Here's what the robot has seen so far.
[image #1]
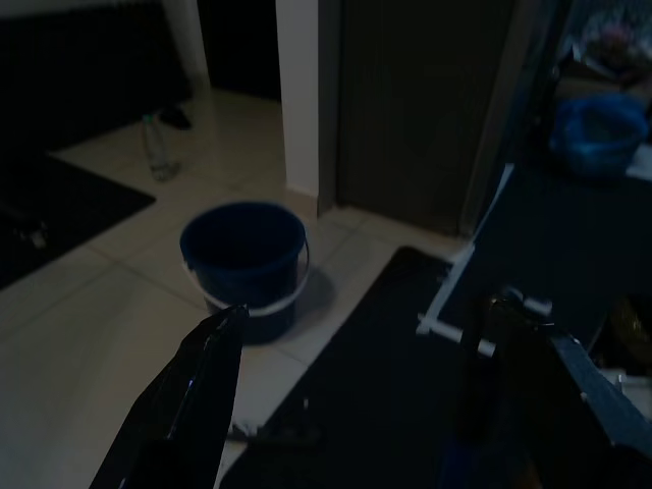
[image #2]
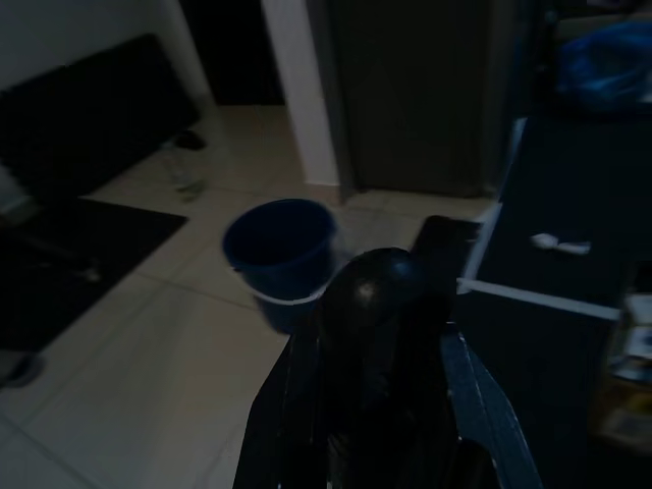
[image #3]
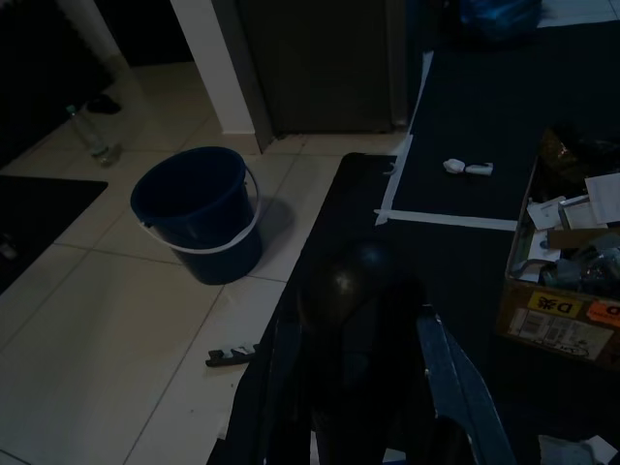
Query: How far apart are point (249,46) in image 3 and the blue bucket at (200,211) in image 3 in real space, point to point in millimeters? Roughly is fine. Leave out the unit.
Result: 620
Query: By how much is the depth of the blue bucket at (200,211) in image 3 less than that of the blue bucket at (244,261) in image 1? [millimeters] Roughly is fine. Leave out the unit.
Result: 233
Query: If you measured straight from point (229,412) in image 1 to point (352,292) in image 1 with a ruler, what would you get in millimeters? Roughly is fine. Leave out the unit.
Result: 976
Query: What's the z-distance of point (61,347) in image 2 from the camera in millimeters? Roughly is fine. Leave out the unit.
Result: 1083
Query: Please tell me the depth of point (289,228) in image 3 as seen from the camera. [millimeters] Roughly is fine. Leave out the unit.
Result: 1017
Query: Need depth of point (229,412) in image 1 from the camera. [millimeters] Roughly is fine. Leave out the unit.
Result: 94
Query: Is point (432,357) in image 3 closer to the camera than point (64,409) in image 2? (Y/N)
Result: Y
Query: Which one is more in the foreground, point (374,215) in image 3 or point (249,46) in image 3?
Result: point (374,215) in image 3
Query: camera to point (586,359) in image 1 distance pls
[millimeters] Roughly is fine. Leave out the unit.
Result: 78
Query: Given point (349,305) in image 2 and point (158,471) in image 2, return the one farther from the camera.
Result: point (158,471) in image 2
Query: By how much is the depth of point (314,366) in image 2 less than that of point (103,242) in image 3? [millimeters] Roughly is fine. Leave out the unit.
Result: 1058
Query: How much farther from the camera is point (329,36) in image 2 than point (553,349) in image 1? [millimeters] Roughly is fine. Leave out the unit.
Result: 1005
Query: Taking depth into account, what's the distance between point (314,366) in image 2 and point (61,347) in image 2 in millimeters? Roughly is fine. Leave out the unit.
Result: 1249
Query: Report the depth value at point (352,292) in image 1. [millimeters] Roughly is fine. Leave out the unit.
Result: 1062
